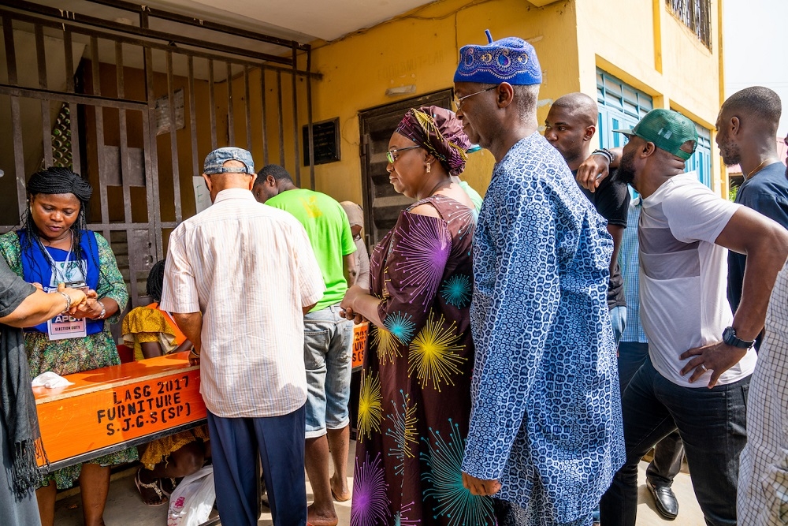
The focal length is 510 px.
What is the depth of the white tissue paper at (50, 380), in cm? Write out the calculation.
Edges: (33, 380), (74, 383)
Actual size ≈ 19.7 cm
Apparent size = √((74 − 33)² + (383 − 380)²) = 41 px
Distance from the camera = focal length × actual size / apparent size = 510 × 19.7 / 41 = 245.0 cm
